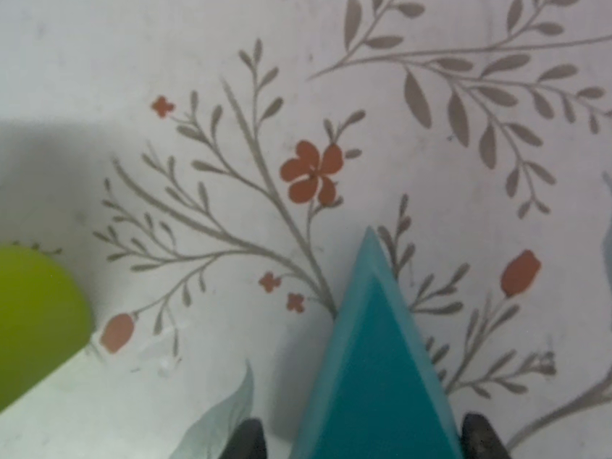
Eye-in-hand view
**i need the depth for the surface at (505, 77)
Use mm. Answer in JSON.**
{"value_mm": 93}

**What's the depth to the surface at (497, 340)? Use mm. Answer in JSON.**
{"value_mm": 103}

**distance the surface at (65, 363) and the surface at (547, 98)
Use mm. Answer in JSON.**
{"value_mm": 113}

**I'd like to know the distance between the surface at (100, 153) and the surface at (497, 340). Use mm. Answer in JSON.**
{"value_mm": 91}

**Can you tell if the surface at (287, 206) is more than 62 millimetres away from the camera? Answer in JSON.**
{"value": true}

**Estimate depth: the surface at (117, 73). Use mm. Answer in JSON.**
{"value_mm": 101}

